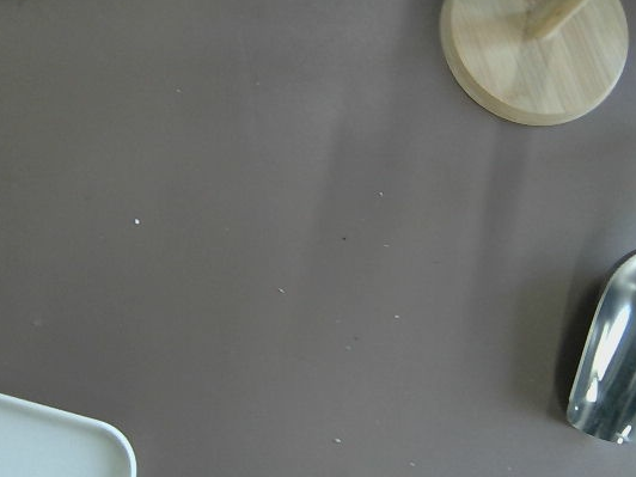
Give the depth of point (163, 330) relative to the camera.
379 millimetres.
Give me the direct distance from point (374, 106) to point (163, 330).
226 millimetres.
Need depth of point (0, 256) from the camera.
374 millimetres.
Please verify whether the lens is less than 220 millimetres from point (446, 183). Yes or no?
No.
